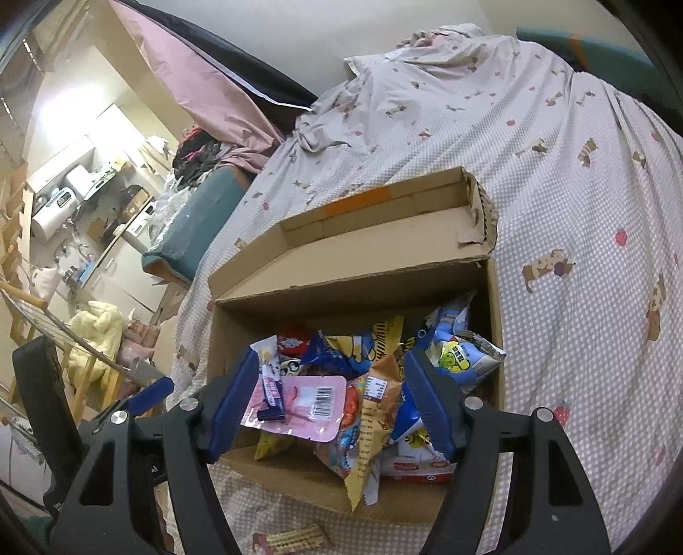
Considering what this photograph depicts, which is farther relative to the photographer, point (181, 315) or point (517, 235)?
point (181, 315)

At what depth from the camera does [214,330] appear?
10.81 inches

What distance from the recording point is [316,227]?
387mm

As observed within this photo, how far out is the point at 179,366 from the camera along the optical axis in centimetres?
46.9

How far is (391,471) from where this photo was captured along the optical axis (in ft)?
0.592

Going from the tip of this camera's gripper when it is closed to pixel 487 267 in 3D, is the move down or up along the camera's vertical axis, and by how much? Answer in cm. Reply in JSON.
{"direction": "up", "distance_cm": 4.6}

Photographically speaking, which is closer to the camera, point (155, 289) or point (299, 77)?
point (299, 77)

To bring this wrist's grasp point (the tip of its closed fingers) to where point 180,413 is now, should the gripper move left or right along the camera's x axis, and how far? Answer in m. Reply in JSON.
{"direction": "left", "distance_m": 0.048}

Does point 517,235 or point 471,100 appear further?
point 471,100

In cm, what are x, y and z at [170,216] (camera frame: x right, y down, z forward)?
(-54.6, -22.9, 75.5)

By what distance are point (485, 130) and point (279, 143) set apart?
33.11 inches

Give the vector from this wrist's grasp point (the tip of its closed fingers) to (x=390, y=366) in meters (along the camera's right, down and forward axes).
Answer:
(0.034, 0.013, 0.018)

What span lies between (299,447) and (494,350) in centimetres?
25.0

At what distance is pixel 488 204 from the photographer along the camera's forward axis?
16.0 cm

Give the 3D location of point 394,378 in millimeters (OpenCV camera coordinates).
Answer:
(38, 57, 147)

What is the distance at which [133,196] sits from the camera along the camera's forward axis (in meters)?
2.157

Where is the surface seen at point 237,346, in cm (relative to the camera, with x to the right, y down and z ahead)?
(-11.3, 7.6, 29.8)

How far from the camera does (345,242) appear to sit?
0.304 m

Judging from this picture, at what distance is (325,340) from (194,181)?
2.698 feet

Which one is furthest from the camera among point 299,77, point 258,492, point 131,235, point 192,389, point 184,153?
point 131,235

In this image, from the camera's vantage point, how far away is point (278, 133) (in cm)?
101.2

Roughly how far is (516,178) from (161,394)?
0.539m

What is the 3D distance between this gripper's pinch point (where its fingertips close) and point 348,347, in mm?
106

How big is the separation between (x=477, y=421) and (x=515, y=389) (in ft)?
0.623

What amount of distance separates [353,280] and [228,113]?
1.082 metres

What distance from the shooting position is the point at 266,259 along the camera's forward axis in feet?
1.221

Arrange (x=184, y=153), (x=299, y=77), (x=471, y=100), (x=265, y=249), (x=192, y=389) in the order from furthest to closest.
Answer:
(x=299, y=77), (x=184, y=153), (x=471, y=100), (x=192, y=389), (x=265, y=249)
